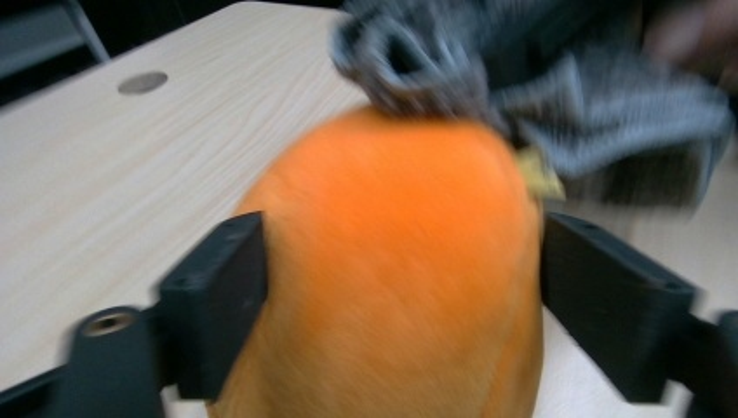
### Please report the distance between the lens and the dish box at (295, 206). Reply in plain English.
I don't see the dish box anywhere in the frame.

### Give the pixel coordinates of the orange ball.
(392, 262)

### The spot at pixel (275, 148) to the spot at pixel (442, 307), how far? Reply in plain English.
Somewhere around 24.0 cm.

